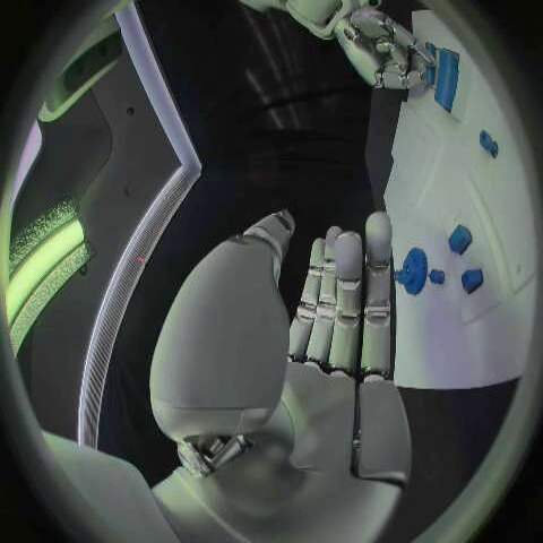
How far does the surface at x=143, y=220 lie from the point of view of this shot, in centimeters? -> I'd say 102.4 cm.
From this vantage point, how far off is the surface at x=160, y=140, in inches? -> Estimated at 40.3 in.
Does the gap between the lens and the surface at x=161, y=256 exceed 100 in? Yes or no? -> no
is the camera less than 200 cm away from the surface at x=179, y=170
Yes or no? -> yes
